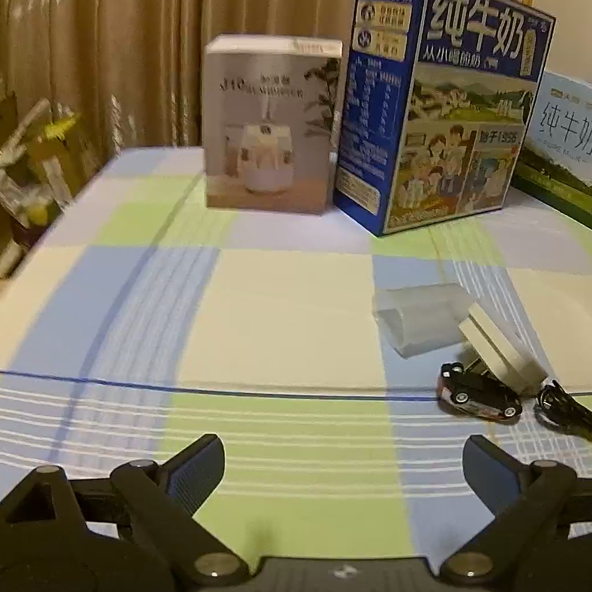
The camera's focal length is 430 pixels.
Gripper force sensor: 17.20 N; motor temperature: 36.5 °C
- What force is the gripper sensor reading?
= 17.20 N
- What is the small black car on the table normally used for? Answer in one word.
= Playing
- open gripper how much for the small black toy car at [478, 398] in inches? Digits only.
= 1.2
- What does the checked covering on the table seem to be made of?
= Fabric or a cloth-like material
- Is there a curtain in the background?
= Yes, there is.
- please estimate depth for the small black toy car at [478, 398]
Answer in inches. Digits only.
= 10.7
